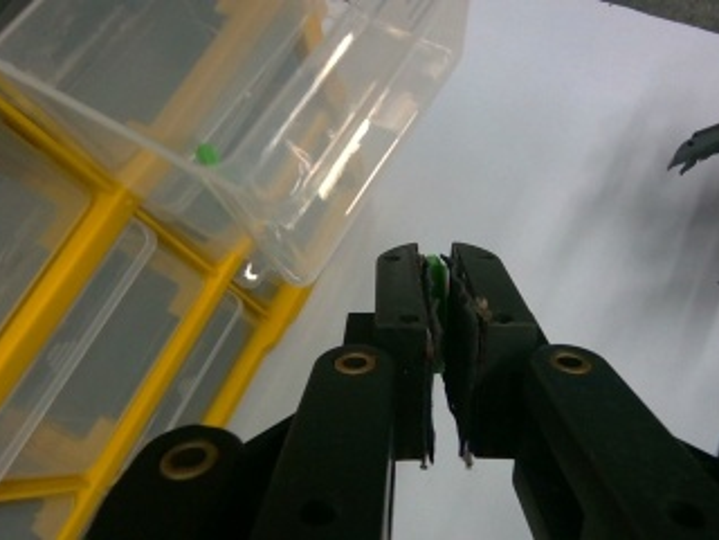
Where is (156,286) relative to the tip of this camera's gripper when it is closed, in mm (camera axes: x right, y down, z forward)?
(-113, 0, 125)

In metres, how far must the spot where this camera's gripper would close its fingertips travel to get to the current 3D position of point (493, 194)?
0.31

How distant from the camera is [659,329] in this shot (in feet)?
1.15

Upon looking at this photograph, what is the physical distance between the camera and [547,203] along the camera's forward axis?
1.293 ft

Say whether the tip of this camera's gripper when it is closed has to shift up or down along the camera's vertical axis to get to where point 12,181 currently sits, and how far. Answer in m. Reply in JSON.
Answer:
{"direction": "up", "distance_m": 0.035}

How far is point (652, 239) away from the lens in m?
0.37

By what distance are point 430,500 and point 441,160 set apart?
10.57 inches

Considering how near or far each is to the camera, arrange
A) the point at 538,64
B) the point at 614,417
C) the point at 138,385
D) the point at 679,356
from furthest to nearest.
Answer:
the point at 538,64, the point at 679,356, the point at 138,385, the point at 614,417

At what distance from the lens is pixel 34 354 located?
18.3 cm

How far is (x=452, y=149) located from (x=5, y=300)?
340 millimetres

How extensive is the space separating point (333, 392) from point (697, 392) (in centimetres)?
36.9

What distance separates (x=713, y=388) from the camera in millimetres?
333

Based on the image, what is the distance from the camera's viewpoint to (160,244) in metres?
0.23

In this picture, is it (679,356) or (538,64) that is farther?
(538,64)

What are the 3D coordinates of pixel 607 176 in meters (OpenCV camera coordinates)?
(0.208, -0.078, 0.395)

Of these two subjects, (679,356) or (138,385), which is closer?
(138,385)

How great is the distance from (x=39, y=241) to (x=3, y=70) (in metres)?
0.07

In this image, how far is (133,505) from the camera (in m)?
0.05

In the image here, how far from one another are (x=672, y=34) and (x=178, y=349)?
495 mm

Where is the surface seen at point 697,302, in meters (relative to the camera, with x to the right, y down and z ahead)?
(0.257, 0.025, 0.353)

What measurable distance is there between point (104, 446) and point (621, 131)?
1.441 ft

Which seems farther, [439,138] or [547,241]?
[439,138]

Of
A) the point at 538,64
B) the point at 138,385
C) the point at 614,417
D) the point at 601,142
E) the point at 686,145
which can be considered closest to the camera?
the point at 614,417

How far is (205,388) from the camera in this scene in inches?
12.96

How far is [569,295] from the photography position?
36.7cm

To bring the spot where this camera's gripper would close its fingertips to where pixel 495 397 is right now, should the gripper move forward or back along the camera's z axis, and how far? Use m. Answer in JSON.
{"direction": "back", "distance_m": 0.034}

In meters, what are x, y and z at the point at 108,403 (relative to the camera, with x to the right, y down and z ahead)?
(-0.121, 0.065, 0.243)
